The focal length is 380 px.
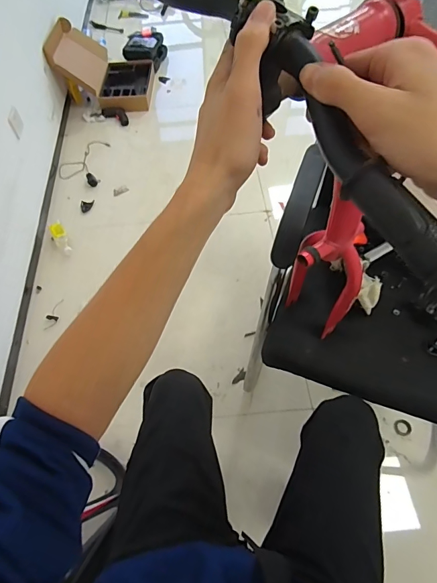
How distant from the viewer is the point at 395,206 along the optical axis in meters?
0.21

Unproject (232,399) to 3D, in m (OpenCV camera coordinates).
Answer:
(0.040, 0.322, 1.149)

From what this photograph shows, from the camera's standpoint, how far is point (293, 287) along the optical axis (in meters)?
0.77

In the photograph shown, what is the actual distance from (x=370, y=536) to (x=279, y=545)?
0.13 m

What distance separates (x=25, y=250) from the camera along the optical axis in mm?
1348

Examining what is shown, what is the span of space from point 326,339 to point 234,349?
1.704ft

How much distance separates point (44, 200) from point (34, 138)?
24.7 centimetres

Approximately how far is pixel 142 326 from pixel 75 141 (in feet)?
6.00

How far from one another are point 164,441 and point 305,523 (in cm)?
24.2

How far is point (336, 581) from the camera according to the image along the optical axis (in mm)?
528

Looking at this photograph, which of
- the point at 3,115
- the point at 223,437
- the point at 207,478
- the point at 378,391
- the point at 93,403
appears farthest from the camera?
the point at 3,115

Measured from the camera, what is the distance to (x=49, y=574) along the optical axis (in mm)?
240

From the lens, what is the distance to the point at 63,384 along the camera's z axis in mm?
268

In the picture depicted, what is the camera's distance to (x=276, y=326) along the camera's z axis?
77.1cm

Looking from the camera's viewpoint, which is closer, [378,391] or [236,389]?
[378,391]

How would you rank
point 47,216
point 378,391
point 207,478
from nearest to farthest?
point 207,478, point 378,391, point 47,216

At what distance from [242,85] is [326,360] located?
62.0 cm

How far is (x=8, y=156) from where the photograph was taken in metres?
1.25

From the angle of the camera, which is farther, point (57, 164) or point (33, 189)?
point (57, 164)

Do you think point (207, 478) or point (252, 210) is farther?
point (252, 210)

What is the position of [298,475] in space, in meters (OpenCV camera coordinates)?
(0.128, 0.298, 0.632)

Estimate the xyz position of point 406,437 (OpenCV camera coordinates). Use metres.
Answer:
(0.520, 0.407, 1.096)

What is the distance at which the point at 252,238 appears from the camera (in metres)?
1.44
